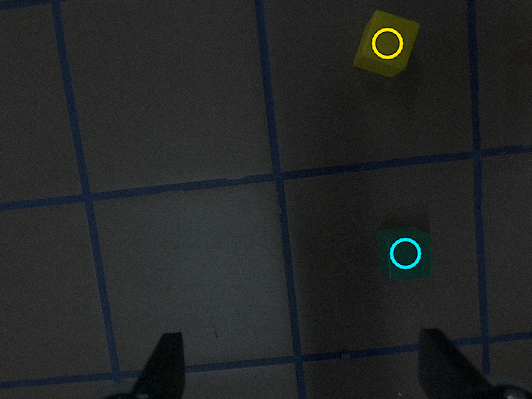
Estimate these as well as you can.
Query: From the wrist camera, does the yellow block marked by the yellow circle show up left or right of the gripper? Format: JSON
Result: {"estimate": "right"}
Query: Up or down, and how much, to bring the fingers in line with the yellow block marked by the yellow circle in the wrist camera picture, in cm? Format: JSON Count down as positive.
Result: {"down_cm": -19.3}
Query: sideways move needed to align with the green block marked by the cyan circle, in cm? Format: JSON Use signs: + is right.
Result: {"right_cm": 13.6}
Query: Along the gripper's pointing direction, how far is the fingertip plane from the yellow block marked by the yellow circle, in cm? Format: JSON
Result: {"estimate_cm": 26.6}
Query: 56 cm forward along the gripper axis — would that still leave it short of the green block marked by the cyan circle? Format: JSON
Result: {"estimate": false}
